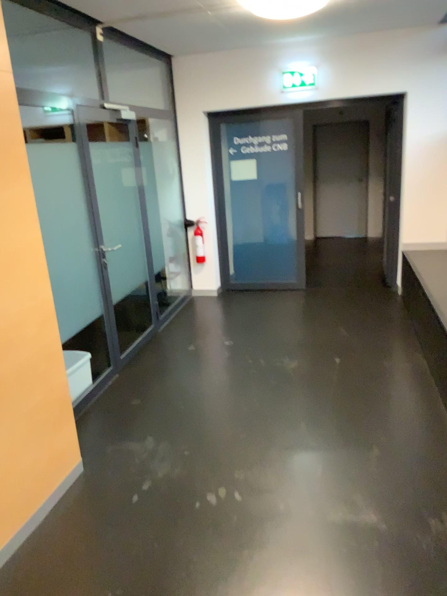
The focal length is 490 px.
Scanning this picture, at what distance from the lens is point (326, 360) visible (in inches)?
153

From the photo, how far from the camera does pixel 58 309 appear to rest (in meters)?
4.89

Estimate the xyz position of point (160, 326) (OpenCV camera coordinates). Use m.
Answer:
(-0.63, 0.35, 4.98)

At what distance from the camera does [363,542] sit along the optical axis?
2090 mm

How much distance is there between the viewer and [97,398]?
3.52 metres

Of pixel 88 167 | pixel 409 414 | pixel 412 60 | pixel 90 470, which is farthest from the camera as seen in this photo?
pixel 412 60

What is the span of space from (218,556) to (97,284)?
7.17ft

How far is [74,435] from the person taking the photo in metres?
2.81

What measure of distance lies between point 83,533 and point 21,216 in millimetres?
1466

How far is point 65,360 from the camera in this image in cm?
340

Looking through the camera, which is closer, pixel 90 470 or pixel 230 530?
pixel 230 530

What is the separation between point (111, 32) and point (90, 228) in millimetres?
1710

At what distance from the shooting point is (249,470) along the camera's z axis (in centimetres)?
262

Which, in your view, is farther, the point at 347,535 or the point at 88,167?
the point at 88,167

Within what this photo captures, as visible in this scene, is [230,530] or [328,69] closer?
[230,530]

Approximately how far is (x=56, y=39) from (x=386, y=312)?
3.71 m

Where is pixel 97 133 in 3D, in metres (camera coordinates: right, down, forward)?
(-0.92, -1.17, 3.64)

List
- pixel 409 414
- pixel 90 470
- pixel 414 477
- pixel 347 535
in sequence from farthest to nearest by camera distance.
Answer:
pixel 409 414
pixel 90 470
pixel 414 477
pixel 347 535

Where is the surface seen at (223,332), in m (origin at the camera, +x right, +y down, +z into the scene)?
(0.01, 0.39, 4.65)

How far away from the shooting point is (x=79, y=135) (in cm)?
344

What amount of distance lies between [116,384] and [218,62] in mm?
3304

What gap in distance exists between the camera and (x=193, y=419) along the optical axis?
3164 millimetres

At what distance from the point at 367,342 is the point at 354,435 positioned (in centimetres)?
144
